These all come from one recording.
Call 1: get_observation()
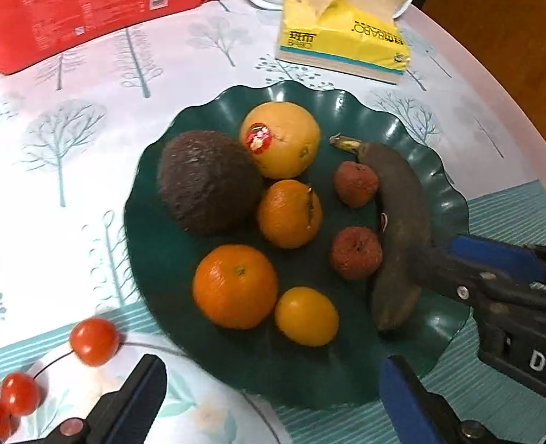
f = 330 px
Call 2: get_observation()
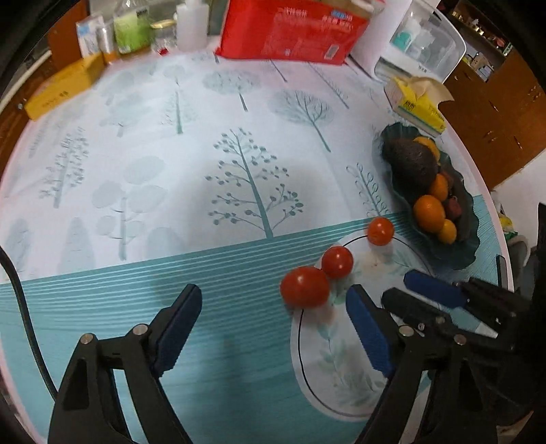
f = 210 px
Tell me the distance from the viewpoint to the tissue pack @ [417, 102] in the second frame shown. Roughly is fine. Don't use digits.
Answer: Two hundred seventy-one millimetres
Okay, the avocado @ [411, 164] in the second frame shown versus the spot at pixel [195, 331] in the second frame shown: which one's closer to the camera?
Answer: The spot at pixel [195, 331] in the second frame shown
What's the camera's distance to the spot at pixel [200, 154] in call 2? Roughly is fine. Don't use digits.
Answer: One hundred eighty-four millimetres
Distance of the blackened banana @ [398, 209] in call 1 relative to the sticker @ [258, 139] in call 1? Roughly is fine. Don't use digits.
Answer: Ninety-eight millimetres
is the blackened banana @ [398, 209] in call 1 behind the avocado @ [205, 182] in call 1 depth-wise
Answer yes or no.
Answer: Yes
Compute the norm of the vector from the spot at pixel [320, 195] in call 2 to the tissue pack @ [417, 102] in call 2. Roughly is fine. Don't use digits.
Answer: Three hundred twenty-five millimetres
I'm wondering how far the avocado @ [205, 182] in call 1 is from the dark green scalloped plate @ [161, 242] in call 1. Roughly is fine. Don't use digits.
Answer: Forty-five millimetres
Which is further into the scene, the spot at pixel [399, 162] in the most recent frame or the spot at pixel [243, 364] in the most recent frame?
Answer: The spot at pixel [399, 162] in the most recent frame
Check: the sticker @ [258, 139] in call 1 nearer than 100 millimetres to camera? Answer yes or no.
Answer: No
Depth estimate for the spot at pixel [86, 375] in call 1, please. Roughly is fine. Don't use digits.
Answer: One hundred fifty-six millimetres
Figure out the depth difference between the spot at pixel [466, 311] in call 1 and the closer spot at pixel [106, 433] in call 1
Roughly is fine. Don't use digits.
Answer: One hundred fifteen millimetres
